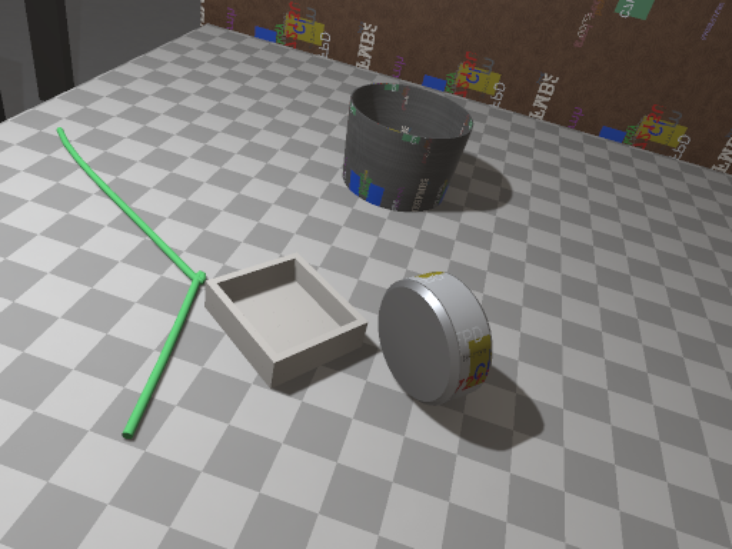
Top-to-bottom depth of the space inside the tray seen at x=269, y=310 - 0.8 inches
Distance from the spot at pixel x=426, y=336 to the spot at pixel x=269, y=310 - 5.1 inches
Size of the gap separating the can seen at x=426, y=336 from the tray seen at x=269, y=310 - 0.3 inches
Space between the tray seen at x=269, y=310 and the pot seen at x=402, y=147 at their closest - 5.8 inches
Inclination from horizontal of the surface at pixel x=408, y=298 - 90°
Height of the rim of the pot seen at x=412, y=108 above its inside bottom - 3.3 inches
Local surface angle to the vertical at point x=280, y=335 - 90°
